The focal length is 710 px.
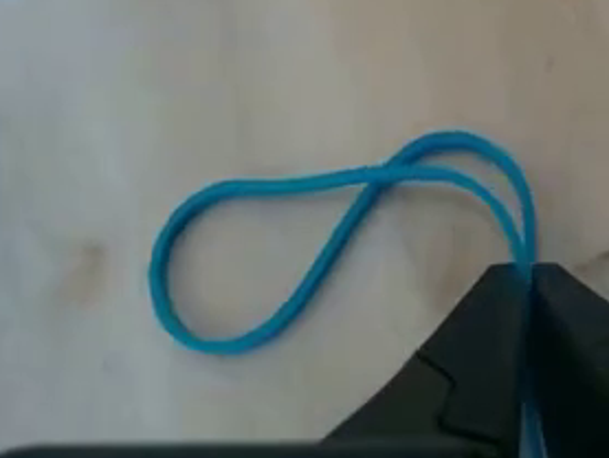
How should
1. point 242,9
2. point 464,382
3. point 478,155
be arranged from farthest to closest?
point 242,9 > point 478,155 > point 464,382

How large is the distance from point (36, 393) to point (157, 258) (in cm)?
2.8

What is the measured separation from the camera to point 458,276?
0.357 feet

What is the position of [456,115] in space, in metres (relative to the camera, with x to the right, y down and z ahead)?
(0.025, -0.019, 0.115)

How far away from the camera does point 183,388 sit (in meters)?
0.119

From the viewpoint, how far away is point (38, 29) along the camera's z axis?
0.489 feet

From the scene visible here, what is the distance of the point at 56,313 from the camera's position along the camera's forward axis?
131 millimetres

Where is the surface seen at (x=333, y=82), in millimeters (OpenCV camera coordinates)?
(5, -25, 125)

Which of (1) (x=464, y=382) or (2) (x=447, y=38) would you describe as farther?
(2) (x=447, y=38)

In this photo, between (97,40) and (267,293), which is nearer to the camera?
(267,293)

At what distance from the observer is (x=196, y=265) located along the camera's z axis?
0.124 meters

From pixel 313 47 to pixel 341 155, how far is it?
0.022 meters

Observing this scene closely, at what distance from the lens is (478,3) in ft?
0.391

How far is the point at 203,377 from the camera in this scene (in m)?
0.119

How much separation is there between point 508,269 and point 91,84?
0.281 ft

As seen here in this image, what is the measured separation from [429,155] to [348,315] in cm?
2.9

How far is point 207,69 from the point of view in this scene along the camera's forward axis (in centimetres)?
13.4

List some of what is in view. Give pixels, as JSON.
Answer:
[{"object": "blue rubber band", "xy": [302, 232]}]
